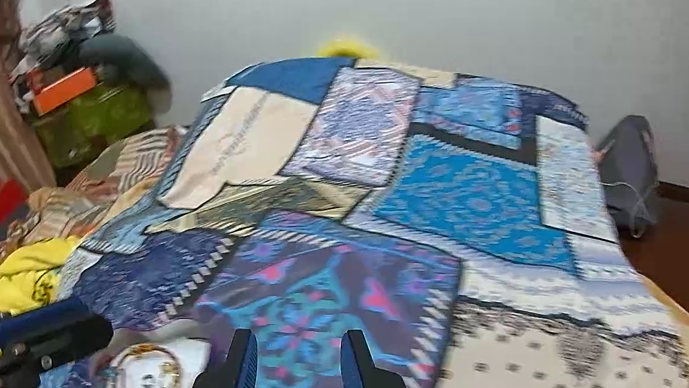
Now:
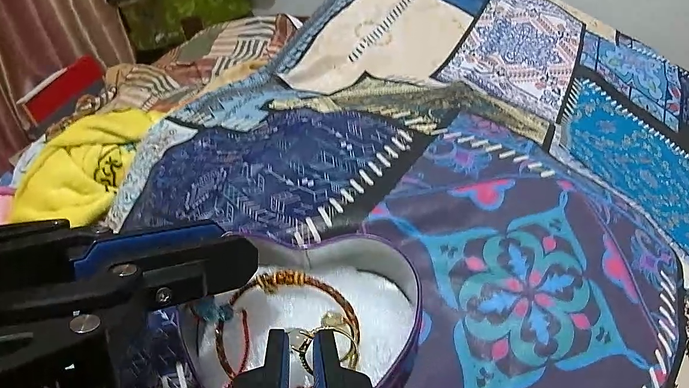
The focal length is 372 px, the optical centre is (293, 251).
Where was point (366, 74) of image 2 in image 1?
[226, 184]
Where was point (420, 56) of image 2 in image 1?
[269, 156]
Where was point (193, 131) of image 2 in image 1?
[98, 257]
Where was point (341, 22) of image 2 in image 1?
[205, 140]
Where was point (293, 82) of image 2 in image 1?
[170, 202]
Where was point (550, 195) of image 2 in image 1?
[323, 261]
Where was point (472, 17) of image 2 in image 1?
[316, 106]
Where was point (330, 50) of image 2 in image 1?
[196, 168]
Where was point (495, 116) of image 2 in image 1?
[305, 204]
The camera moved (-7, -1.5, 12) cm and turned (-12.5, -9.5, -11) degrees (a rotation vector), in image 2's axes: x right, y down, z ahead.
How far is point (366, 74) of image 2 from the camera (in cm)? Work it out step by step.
In image 1: (226, 184)
Lens distortion: too large to triangulate
Depth ≈ 42.1 cm
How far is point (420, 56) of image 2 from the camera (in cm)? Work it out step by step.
In image 1: (269, 156)
Lens distortion: too large to triangulate
Depth ≈ 42.7 cm
